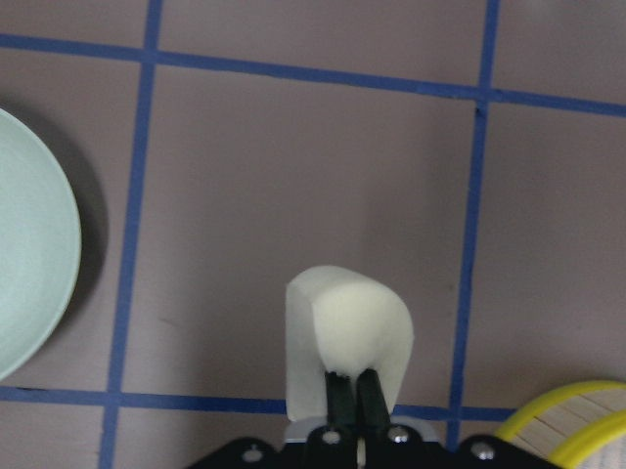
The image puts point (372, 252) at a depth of 32.9 centimeters.
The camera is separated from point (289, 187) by 32.4 centimeters.
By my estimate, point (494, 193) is 33.9 centimeters from the camera.
